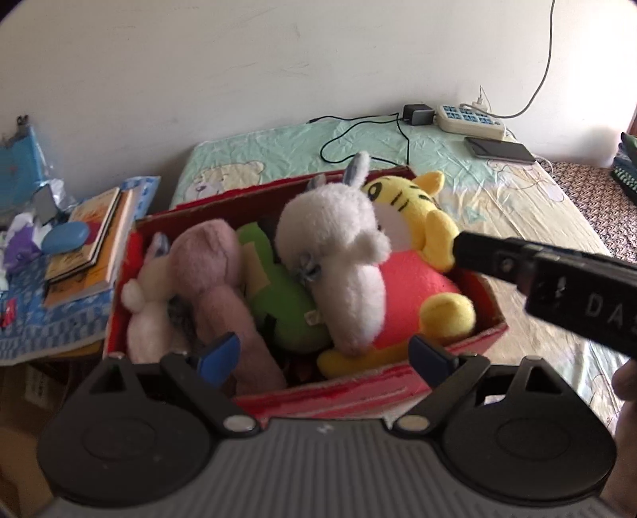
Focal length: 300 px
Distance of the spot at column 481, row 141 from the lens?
0.557 m
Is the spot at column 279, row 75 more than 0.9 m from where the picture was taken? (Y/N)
N
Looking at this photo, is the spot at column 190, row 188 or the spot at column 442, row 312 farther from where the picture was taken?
the spot at column 190, row 188
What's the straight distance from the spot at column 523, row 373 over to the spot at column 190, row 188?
0.565 m
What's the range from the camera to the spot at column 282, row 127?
0.624 m
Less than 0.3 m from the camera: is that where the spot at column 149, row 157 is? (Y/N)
N
